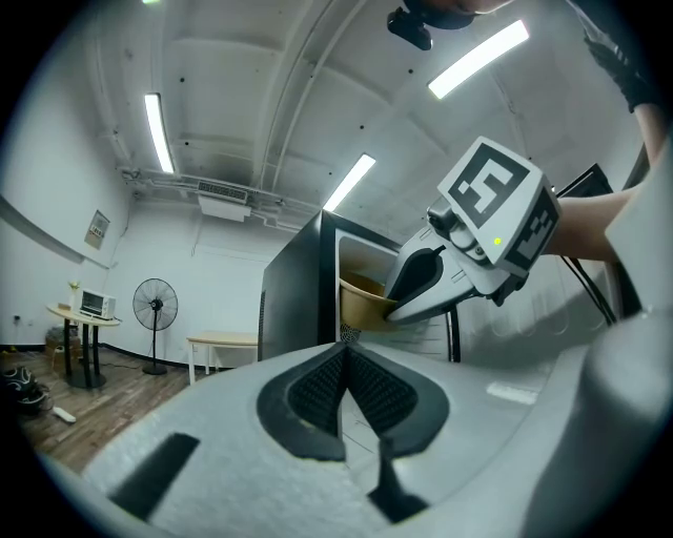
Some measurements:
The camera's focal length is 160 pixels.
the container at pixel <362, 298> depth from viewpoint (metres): 0.18
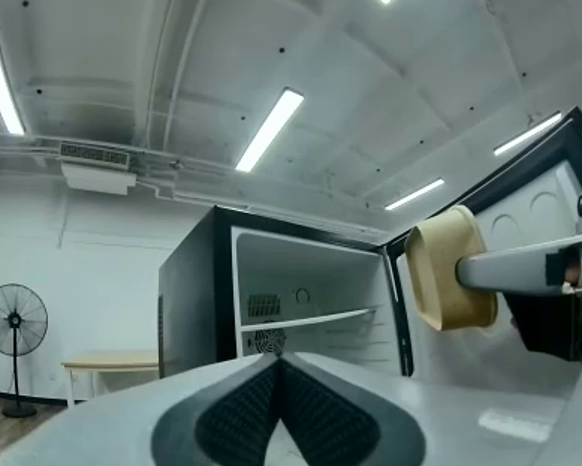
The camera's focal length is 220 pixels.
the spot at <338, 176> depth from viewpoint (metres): 4.49
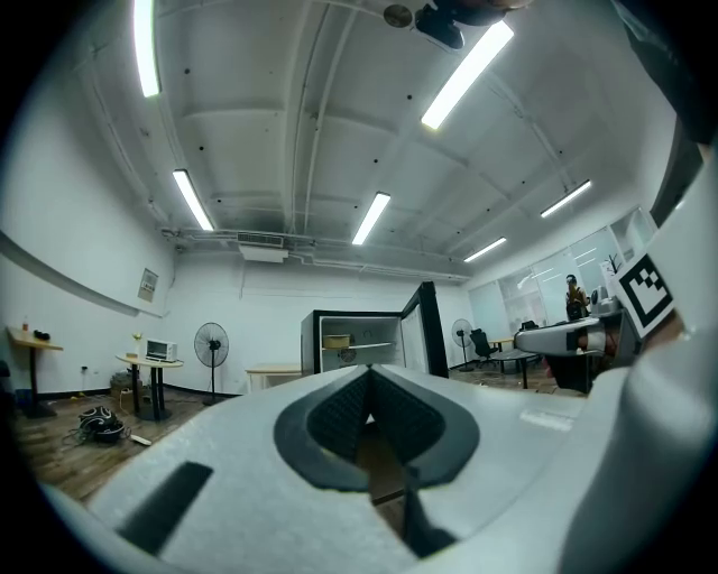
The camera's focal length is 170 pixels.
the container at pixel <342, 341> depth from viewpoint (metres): 0.61
